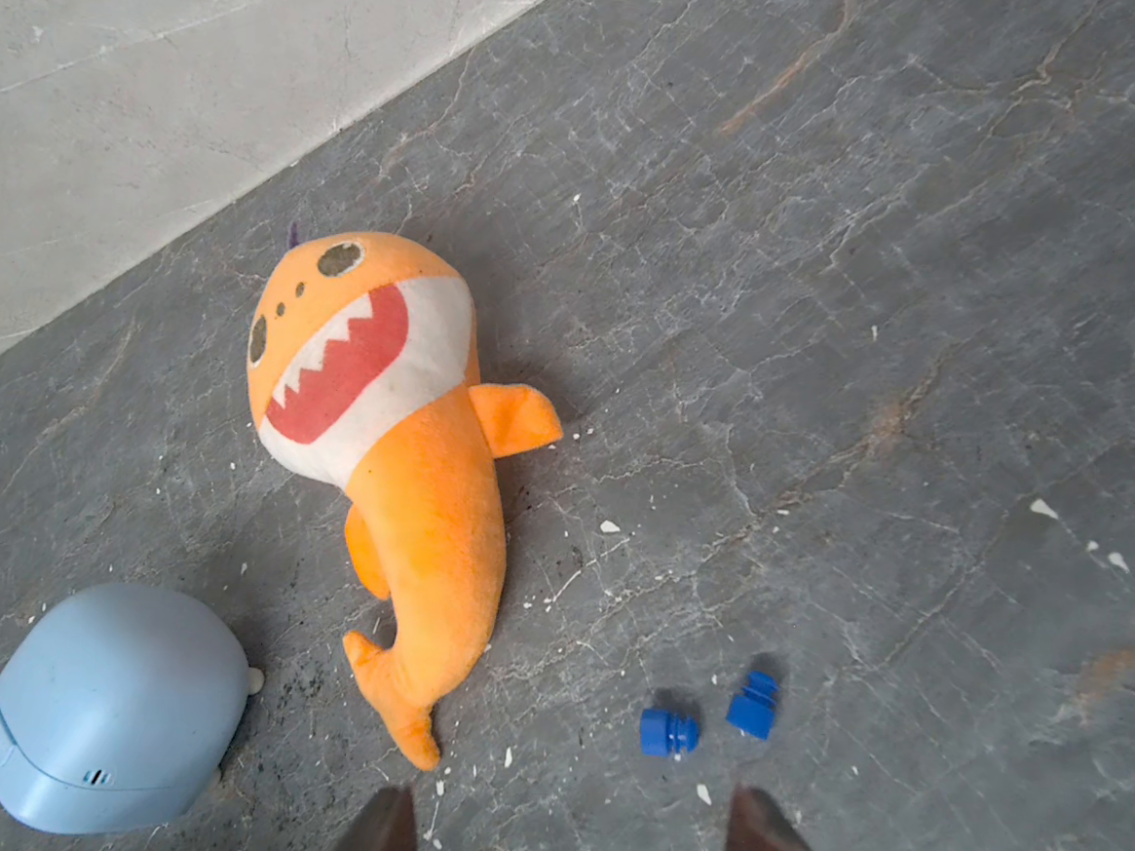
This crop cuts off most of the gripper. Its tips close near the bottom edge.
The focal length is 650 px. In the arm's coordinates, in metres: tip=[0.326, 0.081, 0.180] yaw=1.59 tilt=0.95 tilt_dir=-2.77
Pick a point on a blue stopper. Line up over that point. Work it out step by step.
Blue stopper: at (750, 712)
Going straight down, the gripper lands at: (780, 774)
Gap right in the image ~ -0.007 m
Gap up in the image ~ 0.019 m
Image right, in the arm's axes = (cos(yaw), sin(yaw)) = (cos(1.59), sin(1.59)) = (-0.019, 1.000)
Image up, in the arm's axes = (-sin(yaw), cos(yaw)) = (-1.000, -0.019)
Move = gap right * image right + gap up * image up = -0.007 * (-0.019, 1.000) + 0.019 * (-1.000, -0.019) = (-0.019, -0.007) m
Target = tip + move = (0.326, 0.081) + (-0.019, -0.007) = (0.307, 0.074) m
Length of the move = sqrt((-0.019)**2 + (-0.007)**2) = 0.02025 m
Lined up before moving (within 0.02 m)? 0.02025 >= 0.02, so no
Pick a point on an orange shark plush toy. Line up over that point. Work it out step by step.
Orange shark plush toy: at (380, 414)
Going straight down, the gripper lands at: (780, 774)
Gap right in the image ~ -0.135 m
Gap up in the image ~ 0.126 m
Image right, in the arm's axes = (cos(yaw), sin(yaw)) = (cos(1.59), sin(1.59)) = (-0.019, 1.000)
Image up, in the arm's axes = (-sin(yaw), cos(yaw)) = (-1.000, -0.019)
Move = gap right * image right + gap up * image up = -0.135 * (-0.019, 1.000) + 0.126 * (-1.000, -0.019) = (-0.123, -0.137) m
Target = tip + move = (0.326, 0.081) + (-0.123, -0.137) = (0.203, -0.056) m
Length of the move = sqrt((-0.123)**2 + (-0.137)**2) = 0.184 m
Lined up before moving (within 0.02 m)? 0.184 >= 0.02, so no
